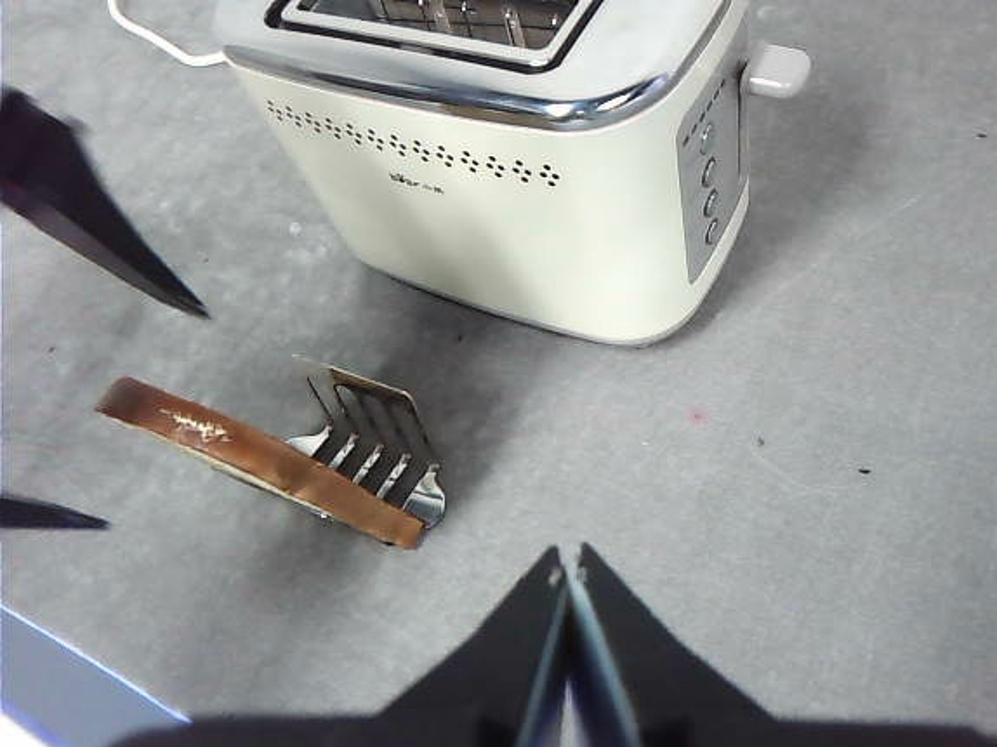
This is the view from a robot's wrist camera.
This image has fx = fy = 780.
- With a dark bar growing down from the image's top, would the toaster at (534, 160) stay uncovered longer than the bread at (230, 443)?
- no
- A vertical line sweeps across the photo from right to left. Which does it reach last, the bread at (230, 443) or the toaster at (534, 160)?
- the bread
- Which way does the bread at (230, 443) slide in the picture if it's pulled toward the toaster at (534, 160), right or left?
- right
